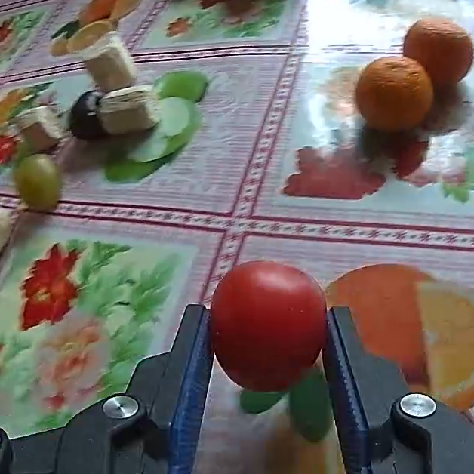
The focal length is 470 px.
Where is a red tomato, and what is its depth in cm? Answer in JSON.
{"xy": [266, 307], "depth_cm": 10.7}
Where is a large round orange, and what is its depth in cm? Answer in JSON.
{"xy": [392, 96], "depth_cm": 18.3}
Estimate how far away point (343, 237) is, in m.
0.17
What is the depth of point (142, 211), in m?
0.20
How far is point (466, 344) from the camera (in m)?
0.13
